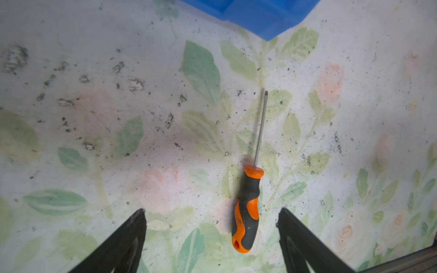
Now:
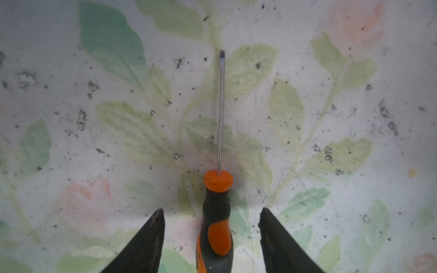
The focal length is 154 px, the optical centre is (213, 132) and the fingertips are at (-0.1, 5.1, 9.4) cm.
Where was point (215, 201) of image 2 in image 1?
[253, 185]
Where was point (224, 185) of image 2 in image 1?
[260, 174]
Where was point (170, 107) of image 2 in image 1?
[228, 120]
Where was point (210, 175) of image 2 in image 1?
[249, 168]
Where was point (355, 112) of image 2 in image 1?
[324, 137]
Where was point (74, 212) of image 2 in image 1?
[146, 191]
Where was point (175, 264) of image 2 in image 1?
[210, 234]
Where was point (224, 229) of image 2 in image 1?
[256, 204]
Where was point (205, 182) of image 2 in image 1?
[248, 172]
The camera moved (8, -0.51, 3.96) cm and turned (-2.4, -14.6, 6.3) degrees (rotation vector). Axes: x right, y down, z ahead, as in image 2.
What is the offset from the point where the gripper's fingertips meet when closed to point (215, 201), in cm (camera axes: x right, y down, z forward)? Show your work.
Match in image 1: (253, 185)
Lens distortion: small
Without the rotation = (253, 185) rotated by (2.4, 14.6, -6.3) degrees = (304, 176)
Disparity in x = 304 - 215 = 89 px
Pixels from centre = 304 - 213 = 91 px
Depth = (focal length * move right - pixels from centre * move ahead) / disparity = (154 * 8 - 91 * 3.96) / 89 = (1232 - 360.36) / 89 = 871.64 / 89 = 9.8 cm
Right of the camera ~ 0.1 cm
Down from the camera ~ 4.2 cm
From the fingertips = (right, down, depth) - fingertips = (0.1, 4.2, 9.8) - (-0.1, 5.1, 9.4) = (0.2, -0.9, 0.4) cm
Would the fingertips close on that exact spot? maybe
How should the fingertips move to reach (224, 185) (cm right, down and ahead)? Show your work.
Match in image 1: (260, 174)
Lens distortion: small
Without the rotation = (260, 174) rotated by (2.4, 14.6, -6.3) degrees = (312, 164)
Disparity in x = 312 - 224 = 88 px
Pixels from centre = 312 - 213 = 99 px
Depth = (focal length * move right - pixels from centre * move ahead) / disparity = (154 * 8 - 99 * 3.96) / 88 = (1232 - 392.04) / 88 = 839.96 / 88 = 9.5 cm
Right of the camera ~ 0.7 cm
Down from the camera ~ 3.1 cm
From the fingertips = (right, down, depth) - fingertips = (0.7, 3.1, 9.5) - (-0.1, 5.1, 9.4) = (0.8, -2.0, 0.1) cm
Would the fingertips close on that exact spot? maybe
